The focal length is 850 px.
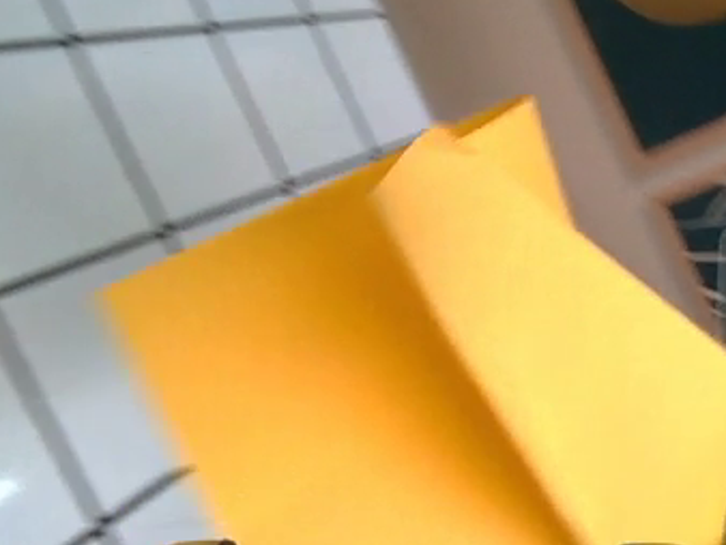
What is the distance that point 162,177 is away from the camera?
0.424m

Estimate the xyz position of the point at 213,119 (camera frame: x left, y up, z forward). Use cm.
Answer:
(8.0, 8.3, 46.7)

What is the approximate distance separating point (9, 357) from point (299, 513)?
0.757 feet

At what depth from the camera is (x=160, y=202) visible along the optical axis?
41.8 centimetres

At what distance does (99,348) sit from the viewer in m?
0.366

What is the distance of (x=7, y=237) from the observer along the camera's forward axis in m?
0.351

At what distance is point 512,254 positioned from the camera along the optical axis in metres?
0.130

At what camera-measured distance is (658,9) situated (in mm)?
627

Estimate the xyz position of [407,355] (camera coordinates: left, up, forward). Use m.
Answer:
(-0.007, -0.014, 0.141)

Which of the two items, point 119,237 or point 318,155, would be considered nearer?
point 119,237

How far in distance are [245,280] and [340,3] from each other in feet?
1.659

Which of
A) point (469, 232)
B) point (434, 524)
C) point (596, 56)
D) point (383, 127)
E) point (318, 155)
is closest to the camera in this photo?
point (469, 232)

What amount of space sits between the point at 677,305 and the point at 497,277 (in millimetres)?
601

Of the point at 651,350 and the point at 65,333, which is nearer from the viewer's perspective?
the point at 651,350

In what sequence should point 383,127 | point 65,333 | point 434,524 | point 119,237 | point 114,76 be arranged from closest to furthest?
point 434,524 < point 65,333 < point 119,237 < point 114,76 < point 383,127

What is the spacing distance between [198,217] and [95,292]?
78 millimetres

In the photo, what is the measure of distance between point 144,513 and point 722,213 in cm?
49.1

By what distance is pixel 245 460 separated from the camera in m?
0.139

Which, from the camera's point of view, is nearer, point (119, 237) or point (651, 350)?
point (651, 350)

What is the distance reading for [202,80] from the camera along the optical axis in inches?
18.48

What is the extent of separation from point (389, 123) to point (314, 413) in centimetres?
48.2

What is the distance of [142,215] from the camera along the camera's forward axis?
0.407 meters

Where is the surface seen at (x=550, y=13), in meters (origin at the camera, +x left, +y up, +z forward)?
(-0.150, 0.206, 0.666)
